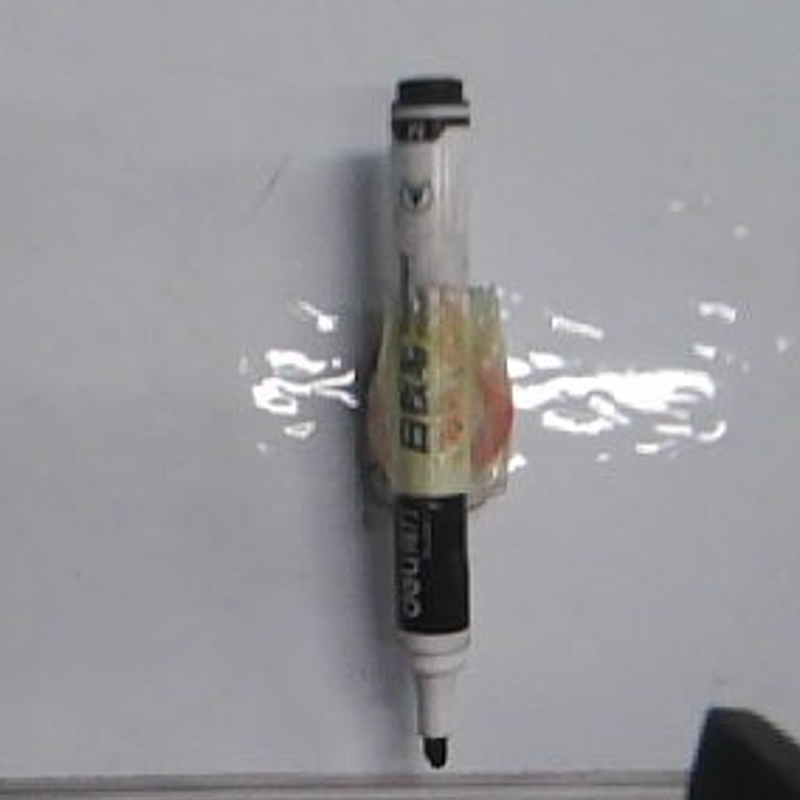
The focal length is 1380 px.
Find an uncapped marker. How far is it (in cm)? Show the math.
Pixel: (426, 460)
Edges: (425, 79), (438, 767)
Span in the image = √((438 - 425)² + (767 - 79)²) = 688 px
Real span ≈ 13.5 cm
Depth = focal length × real span / span in the image = 1380 × 13.5 / 688 = 27.1 cm
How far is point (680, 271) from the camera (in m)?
0.291
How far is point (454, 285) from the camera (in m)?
0.261
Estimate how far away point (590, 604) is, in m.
0.296
